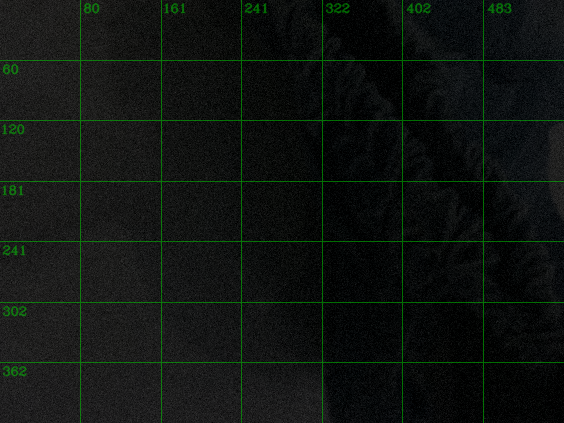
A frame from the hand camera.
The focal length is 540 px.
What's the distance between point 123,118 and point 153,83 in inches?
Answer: Approximately 0.7 inches.
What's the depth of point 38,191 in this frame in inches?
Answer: Approximately 6.9 inches.
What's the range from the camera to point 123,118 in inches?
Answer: Approximately 7.5 inches.
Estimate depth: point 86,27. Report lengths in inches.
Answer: Approximately 6.8 inches.
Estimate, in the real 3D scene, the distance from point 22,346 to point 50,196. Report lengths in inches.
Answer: Approximately 2.1 inches.
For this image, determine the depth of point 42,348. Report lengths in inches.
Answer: Approximately 7.5 inches.
